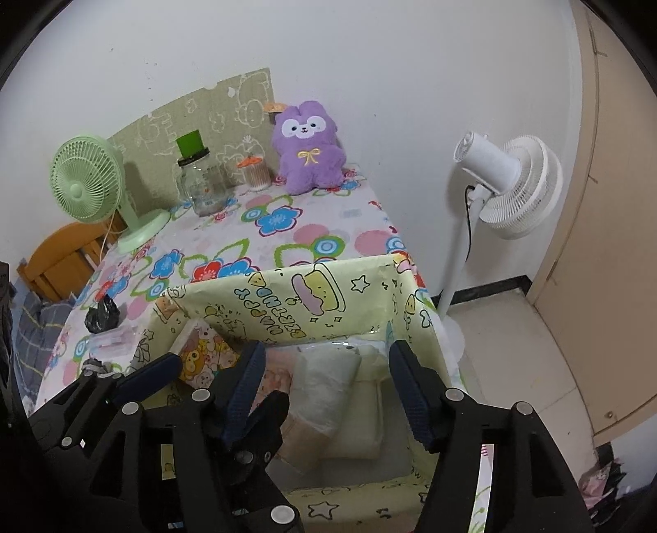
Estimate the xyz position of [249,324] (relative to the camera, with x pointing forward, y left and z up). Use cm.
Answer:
(20.0, 6.3, -3.6)

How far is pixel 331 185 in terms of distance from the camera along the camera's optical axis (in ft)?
1.567

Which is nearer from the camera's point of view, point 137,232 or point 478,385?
point 137,232

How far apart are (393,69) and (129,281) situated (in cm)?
73.9

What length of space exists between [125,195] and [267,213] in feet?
1.269

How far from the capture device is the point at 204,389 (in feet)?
0.247

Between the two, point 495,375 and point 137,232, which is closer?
point 137,232

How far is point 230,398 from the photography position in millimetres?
75

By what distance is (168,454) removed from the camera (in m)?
0.124

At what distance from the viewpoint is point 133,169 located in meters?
0.503

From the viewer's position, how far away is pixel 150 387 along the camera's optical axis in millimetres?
115

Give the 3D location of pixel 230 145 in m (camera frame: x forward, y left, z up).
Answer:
(0.529, 0.236, 0.335)

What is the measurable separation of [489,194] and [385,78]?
0.378m

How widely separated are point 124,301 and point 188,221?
0.243m

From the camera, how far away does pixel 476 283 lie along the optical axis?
1.025 metres

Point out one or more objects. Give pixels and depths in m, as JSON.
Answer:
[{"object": "white pedestal fan", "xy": [509, 189], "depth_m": 0.449}]

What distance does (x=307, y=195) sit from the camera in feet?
1.572

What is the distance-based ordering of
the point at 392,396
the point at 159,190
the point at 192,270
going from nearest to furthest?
the point at 392,396, the point at 192,270, the point at 159,190
